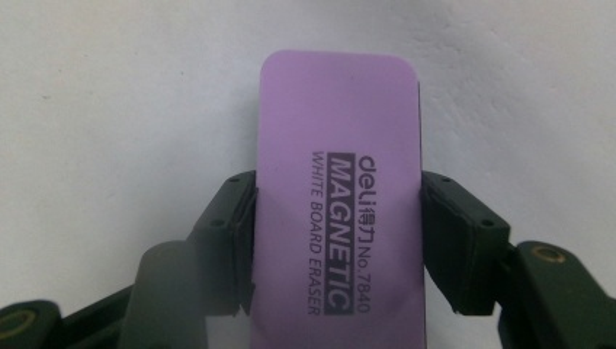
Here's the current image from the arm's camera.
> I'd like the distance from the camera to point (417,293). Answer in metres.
0.079 metres, roughly.
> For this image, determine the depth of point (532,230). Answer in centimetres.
The camera is 13.0 centimetres from point (532,230).
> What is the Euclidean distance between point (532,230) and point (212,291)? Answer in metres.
Roughly 0.129 metres.
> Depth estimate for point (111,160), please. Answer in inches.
Somewhere near 4.6 inches.
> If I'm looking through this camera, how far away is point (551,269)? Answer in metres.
Estimated at 0.057 metres.
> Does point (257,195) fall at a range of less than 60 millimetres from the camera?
No
